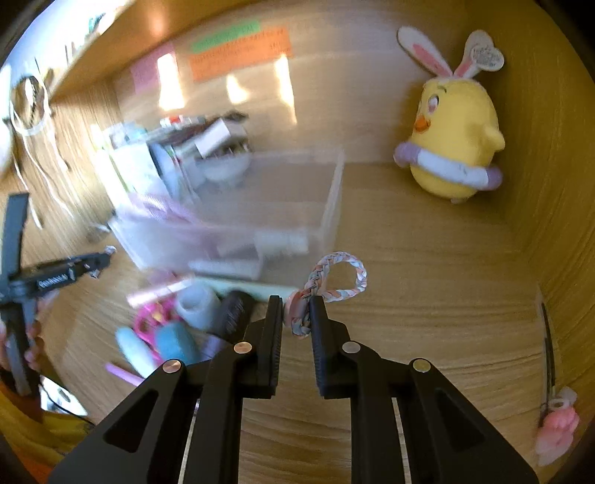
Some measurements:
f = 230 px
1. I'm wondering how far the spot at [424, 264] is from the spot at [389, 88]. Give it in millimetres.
Straight line: 295 mm.
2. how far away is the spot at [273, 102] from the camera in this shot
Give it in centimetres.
35.7 cm.
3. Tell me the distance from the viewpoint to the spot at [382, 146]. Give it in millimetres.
The depth is 366 mm.
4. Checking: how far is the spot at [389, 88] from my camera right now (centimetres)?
Roughly 28.9 cm.
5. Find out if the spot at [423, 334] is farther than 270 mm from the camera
No
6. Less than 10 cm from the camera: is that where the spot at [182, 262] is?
No
